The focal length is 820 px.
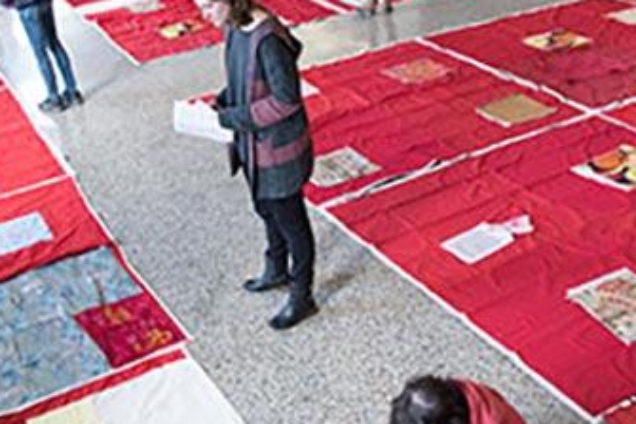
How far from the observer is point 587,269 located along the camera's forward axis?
142 inches

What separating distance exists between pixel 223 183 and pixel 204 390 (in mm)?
1703

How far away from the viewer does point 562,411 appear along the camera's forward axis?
2.88m

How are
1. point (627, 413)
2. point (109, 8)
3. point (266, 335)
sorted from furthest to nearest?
point (109, 8) → point (266, 335) → point (627, 413)

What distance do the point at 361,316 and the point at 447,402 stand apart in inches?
61.1

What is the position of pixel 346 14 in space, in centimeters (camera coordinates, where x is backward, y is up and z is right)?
(-715, 166, 22)

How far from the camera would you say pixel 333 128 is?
5.05 meters

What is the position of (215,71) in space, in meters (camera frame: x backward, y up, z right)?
(-6.21, 1.05, -0.78)

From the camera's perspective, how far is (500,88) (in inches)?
215

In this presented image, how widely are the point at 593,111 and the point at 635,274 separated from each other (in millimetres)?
1757

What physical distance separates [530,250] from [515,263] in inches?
5.0

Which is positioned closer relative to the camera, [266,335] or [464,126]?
[266,335]

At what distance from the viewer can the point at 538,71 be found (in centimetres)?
569

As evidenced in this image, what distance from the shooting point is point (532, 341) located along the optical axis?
126 inches

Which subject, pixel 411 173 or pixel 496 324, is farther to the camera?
pixel 411 173

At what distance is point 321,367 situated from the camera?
315 cm

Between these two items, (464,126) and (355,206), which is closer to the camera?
(355,206)

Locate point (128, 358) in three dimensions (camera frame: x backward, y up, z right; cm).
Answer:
(-324, -59, -77)

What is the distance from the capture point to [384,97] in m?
5.44

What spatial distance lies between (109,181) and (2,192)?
61 centimetres

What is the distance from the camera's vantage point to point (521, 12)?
6.85m

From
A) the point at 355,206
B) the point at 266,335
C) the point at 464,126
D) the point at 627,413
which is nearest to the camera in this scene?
the point at 627,413

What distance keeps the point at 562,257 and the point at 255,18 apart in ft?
5.77
